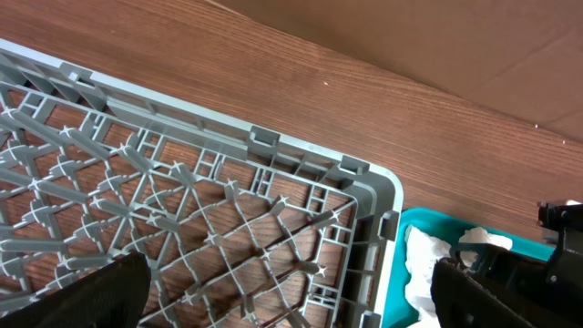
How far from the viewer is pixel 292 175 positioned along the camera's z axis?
0.374 meters

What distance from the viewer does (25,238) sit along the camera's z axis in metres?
0.305

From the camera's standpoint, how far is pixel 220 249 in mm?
342

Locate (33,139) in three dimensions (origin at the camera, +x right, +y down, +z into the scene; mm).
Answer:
(-305, -29, 345)

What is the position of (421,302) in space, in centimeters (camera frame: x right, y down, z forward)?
(15.5, 16.5, 35.2)

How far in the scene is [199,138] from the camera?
34.3 centimetres

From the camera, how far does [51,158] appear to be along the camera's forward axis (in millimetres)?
343

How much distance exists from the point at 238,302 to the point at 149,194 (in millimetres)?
161

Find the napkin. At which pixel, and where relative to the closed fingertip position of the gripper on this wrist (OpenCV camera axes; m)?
(423,263), offset (0.164, 0.090, 0.272)

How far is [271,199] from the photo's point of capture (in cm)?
36.6

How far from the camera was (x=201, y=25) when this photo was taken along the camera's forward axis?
1.420ft

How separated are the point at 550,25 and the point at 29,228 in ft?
1.987

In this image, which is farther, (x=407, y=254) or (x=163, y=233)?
(x=407, y=254)

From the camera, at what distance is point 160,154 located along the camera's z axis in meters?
0.368

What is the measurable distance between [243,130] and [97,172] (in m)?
0.194

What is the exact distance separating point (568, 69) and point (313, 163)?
0.344 m

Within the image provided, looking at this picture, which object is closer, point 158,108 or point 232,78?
point 158,108

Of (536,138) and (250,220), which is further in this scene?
(536,138)
